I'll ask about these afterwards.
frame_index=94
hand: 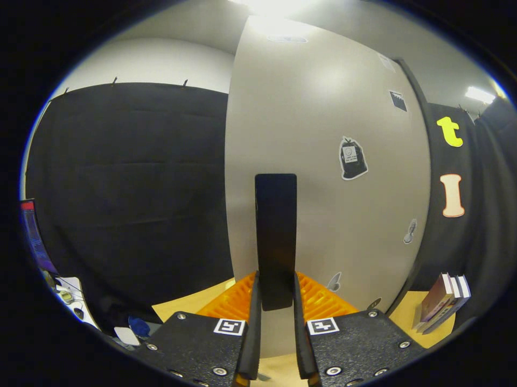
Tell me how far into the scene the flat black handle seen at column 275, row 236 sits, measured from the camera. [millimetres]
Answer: 119
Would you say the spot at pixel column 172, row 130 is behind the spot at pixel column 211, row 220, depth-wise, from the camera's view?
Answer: No.
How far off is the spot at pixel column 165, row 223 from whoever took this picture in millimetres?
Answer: 919
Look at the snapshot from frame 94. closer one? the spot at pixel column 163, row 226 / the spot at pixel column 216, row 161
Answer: spot at pixel column 163, row 226
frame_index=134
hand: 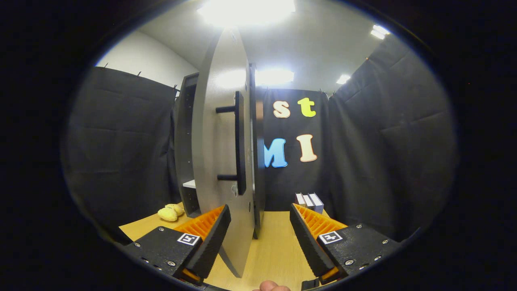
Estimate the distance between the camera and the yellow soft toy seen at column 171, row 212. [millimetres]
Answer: 540
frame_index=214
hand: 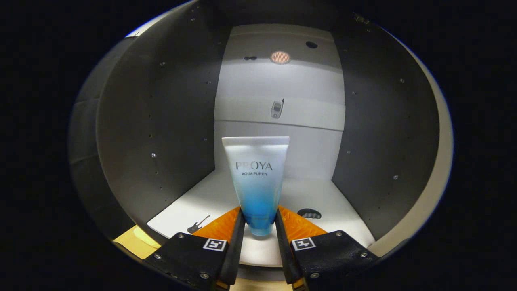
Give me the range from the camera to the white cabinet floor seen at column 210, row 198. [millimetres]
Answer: 222
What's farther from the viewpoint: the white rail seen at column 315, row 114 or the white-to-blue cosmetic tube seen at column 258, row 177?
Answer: white rail
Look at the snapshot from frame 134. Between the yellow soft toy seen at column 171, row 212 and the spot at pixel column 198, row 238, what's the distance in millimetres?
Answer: 748
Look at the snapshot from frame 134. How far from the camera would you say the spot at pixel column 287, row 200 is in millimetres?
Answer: 1029
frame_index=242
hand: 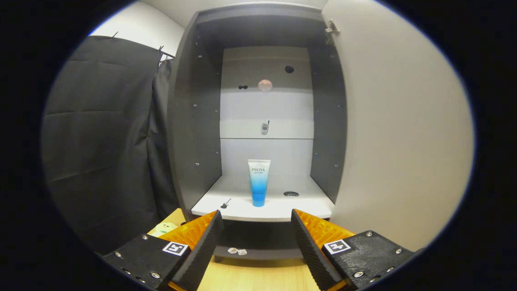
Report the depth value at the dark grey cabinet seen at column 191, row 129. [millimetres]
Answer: 311
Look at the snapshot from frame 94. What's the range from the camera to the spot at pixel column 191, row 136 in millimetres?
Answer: 998
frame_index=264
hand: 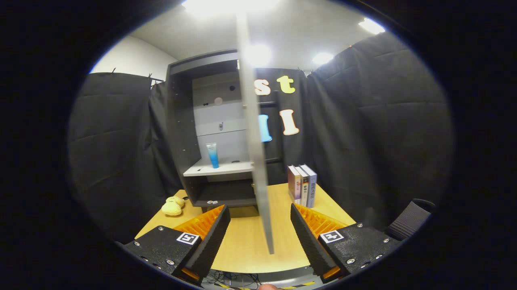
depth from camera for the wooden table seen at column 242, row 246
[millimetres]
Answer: 398
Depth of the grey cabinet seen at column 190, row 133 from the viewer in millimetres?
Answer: 645
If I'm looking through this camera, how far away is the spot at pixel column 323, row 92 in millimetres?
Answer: 991
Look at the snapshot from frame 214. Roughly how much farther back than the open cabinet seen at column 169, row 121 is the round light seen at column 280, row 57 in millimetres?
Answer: 92
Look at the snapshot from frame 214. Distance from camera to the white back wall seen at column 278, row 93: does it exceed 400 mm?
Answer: No.
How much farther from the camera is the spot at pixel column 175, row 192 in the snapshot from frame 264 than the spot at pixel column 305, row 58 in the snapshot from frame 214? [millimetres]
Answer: 676
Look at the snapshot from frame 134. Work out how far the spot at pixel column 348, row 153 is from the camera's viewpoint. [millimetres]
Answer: 845
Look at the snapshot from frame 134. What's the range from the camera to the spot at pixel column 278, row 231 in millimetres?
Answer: 536
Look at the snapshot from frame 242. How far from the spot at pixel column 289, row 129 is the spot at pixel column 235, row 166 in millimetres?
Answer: 240
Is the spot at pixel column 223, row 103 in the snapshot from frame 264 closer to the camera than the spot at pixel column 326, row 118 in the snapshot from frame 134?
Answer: Yes.
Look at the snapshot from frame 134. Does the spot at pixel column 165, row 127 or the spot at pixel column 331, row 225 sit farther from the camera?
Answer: spot at pixel column 165, row 127
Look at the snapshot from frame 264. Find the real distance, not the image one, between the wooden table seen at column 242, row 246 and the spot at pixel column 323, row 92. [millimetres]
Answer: 1362
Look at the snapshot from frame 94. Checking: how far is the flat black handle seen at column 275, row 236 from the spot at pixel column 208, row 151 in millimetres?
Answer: 1076
